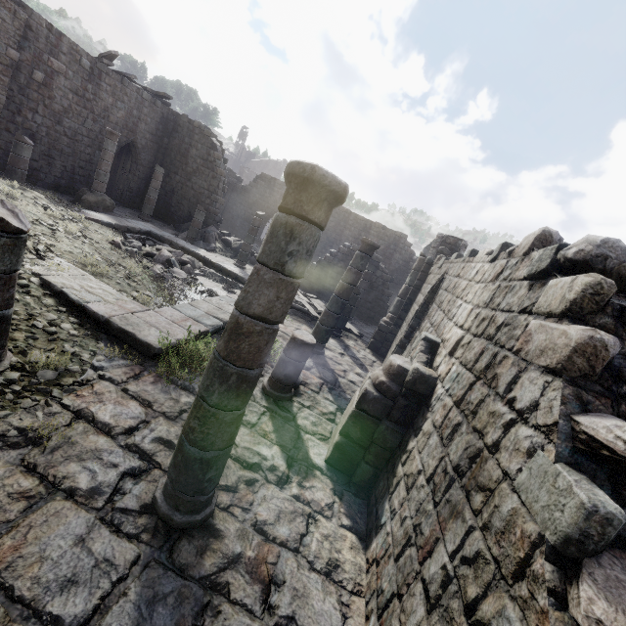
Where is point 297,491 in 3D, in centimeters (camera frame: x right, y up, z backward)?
(-23, -270, -473)

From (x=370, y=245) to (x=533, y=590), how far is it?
843 cm

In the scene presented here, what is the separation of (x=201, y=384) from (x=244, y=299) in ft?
3.39

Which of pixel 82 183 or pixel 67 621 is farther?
pixel 82 183

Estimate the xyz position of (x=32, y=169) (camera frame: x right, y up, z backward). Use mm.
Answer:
(-13695, 7003, -15297)

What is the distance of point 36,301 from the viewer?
19.4ft

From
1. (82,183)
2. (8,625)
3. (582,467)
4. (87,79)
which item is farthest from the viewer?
(82,183)

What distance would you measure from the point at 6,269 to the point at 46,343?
5.69 ft

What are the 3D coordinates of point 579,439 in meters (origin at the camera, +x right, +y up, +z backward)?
(1.68, -0.80, -1.98)

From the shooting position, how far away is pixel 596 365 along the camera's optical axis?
2201mm

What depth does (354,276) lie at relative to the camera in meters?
9.62

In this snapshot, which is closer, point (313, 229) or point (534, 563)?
point (534, 563)

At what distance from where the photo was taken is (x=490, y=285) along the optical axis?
474cm

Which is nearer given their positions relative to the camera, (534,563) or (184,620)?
(534,563)

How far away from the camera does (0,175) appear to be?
1200cm

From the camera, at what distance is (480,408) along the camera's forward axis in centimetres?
312

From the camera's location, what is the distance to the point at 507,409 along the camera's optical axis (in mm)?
2699

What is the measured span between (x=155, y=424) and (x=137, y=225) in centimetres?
1363

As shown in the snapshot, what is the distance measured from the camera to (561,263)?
3008 millimetres

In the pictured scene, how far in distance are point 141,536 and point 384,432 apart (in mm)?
3506

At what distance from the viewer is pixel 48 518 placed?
303 cm

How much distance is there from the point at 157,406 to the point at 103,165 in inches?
609

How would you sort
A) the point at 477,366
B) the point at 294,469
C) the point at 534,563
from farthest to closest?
the point at 294,469 → the point at 477,366 → the point at 534,563
